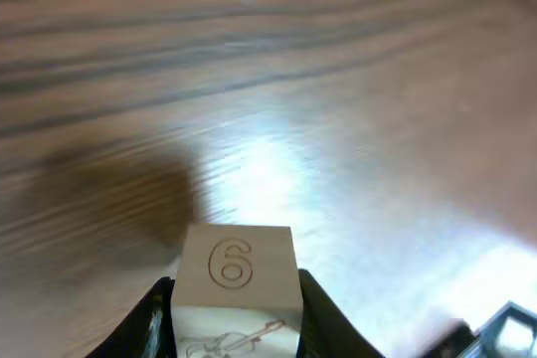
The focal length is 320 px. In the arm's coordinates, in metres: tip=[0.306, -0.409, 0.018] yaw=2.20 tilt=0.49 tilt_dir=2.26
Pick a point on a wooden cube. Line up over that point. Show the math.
Wooden cube: at (235, 273)
Spot straight below the gripper: (188, 247)
Error right in the picture ≈ -0.004 m
Error up in the picture ≈ 0.020 m (as if seen from straight overhead; perspective puts the point's pixel below the landing spot)
Picture right, in the arm's axes = (cos(yaw), sin(yaw)) = (cos(2.20), sin(2.20)) = (-0.589, 0.808)
Picture up, in the arm's axes = (-sin(yaw), cos(yaw)) = (-0.808, -0.589)
Move = error right × picture right + error up × picture up = -0.004 × (-0.589, 0.808) + 0.020 × (-0.808, -0.589) = (-0.014, -0.015) m
Goal = tip + move = (0.306, -0.409) + (-0.014, -0.015) = (0.292, -0.424) m
Length of the move = √((-0.014)² + (-0.015)²) = 0.021 m
Lined up to begin with (within 0.02 m)? 0.021 ≥ 0.02, so no
